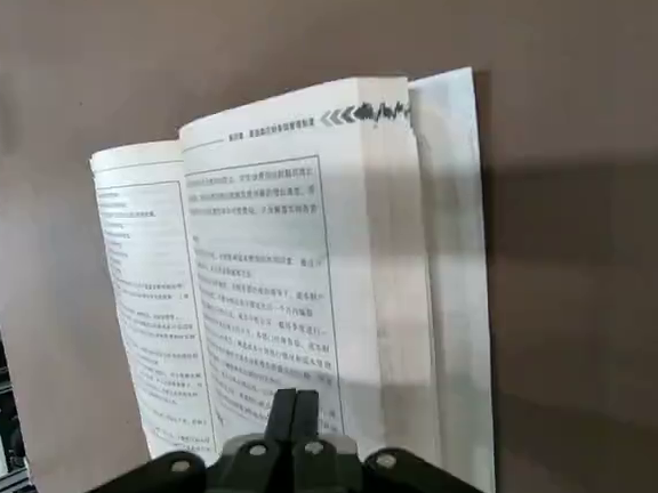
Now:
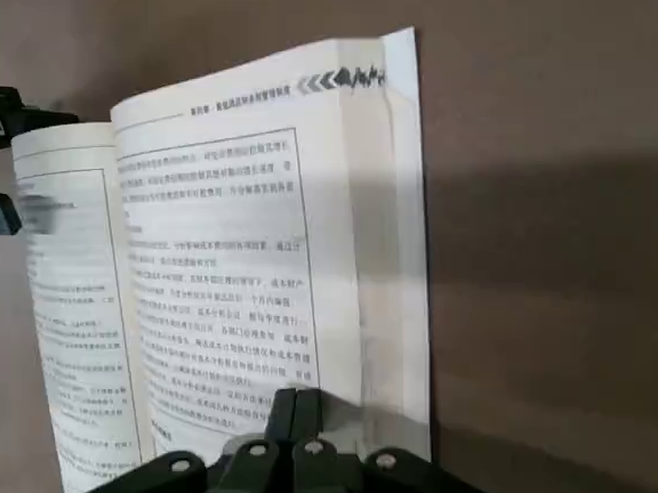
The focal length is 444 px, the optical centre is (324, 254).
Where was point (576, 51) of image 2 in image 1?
[607, 93]
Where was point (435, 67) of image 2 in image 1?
[490, 101]
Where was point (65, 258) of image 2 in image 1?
[146, 259]
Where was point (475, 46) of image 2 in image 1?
[524, 85]
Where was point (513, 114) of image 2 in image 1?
[556, 140]
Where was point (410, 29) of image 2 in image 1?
[468, 69]
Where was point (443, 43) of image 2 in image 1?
[497, 82]
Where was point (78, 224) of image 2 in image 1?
[157, 229]
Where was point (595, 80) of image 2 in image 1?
[622, 115]
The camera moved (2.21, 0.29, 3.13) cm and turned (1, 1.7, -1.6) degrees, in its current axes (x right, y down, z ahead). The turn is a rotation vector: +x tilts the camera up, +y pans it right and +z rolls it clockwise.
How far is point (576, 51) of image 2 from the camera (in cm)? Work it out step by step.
In image 1: (607, 93)
Lens distortion: small
With the camera's turn undone = (607, 93) rotated by (-1, -1.7, 1.6) degrees = (591, 112)
Shift in y = 112 - 51 = 61 px
Pixels from centre = 112 - 254 = -142 px
Depth = (focal length * move down - pixels from centre * move ahead) / shift = (444 * 0.29 - (-142) * 3.13) / 61 = (128.76 - (-444.46)) / 61 = 573.22 / 61 = 9.4 cm
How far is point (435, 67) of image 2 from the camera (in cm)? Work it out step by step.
In image 1: (490, 101)
Lens distortion: small
With the camera's turn undone = (490, 101) rotated by (-1, -1.7, 1.6) degrees = (478, 116)
Shift in y = 116 - 67 = 49 px
Pixels from centre = 116 - 254 = -138 px
Depth = (focal length * move down - pixels from centre * move ahead) / shift = (444 * 0.29 - (-138) * 3.13) / 49 = (128.76 - (-431.94)) / 49 = 560.7 / 49 = 11.4 cm
